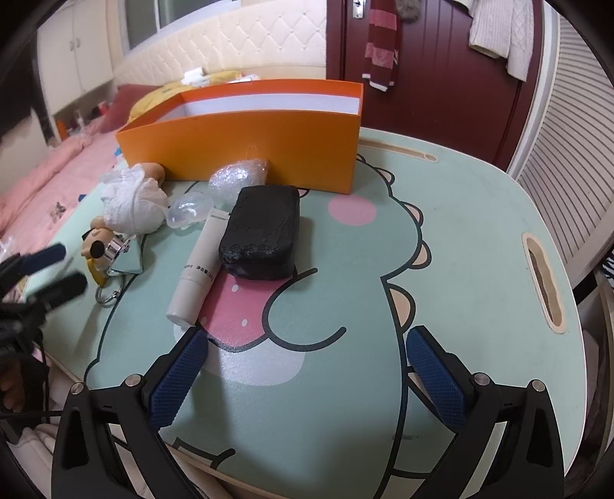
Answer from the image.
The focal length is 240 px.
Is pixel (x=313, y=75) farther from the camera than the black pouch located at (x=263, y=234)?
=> yes
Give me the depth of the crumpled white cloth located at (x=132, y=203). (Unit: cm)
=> 13.4cm
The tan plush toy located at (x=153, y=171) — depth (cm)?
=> 17.3cm
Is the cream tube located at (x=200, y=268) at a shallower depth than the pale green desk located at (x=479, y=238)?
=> yes
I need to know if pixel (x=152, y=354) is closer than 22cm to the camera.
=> yes
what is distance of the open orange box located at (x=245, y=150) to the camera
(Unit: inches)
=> 6.4in
